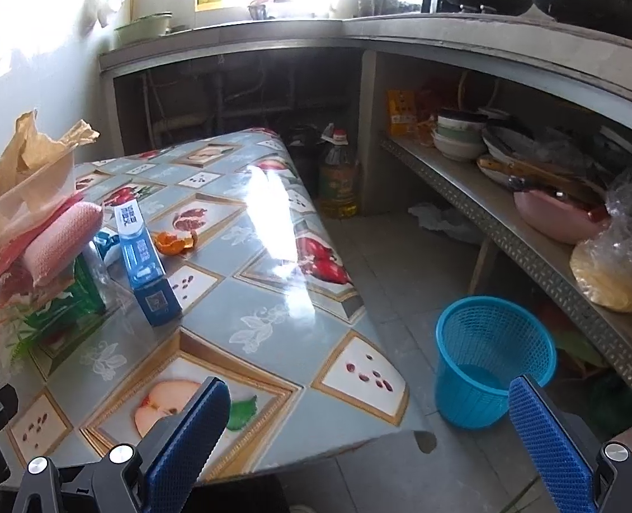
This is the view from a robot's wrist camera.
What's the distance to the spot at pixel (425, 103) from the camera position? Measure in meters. 1.09 m.
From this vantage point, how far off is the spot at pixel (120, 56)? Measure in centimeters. 96 cm.
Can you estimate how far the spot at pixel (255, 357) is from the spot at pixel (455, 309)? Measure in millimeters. 507 mm.
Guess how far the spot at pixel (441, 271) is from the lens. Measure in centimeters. 106 cm.
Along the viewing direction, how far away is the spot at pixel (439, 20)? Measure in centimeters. 56 cm.
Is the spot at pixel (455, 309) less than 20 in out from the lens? No.
